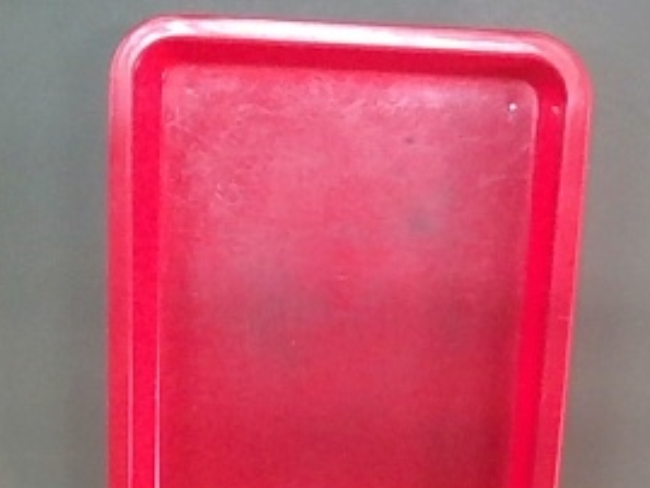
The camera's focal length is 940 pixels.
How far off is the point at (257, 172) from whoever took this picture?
553 mm
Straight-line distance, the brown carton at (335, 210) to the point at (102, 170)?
can't see any brown carton
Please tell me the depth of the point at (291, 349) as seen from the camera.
563 mm
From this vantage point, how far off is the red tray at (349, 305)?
559 mm
